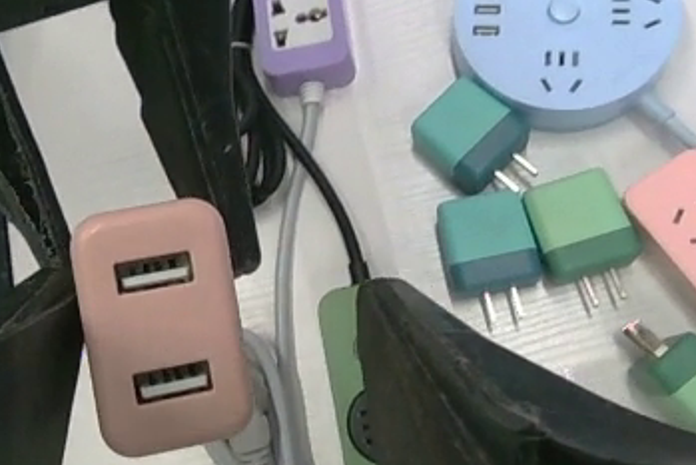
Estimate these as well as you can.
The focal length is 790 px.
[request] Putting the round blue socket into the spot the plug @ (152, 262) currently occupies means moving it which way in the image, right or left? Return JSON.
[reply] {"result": "left"}
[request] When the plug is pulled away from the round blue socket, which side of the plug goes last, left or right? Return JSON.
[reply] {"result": "right"}
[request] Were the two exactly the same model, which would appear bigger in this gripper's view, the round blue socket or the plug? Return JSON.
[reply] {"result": "the plug"}
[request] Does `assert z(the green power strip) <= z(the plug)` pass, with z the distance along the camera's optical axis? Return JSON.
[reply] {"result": "no"}
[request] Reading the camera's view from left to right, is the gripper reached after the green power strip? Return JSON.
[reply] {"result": "no"}
